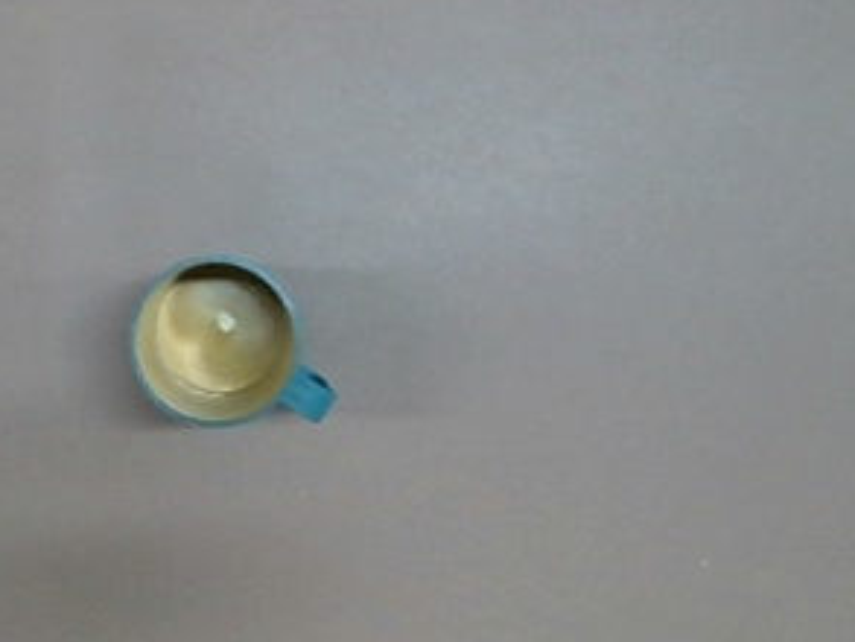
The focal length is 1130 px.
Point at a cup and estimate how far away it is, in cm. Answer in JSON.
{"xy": [217, 339], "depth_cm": 62.4}
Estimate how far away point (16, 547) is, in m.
0.64
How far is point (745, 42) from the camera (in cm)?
62.5
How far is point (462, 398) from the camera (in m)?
0.64
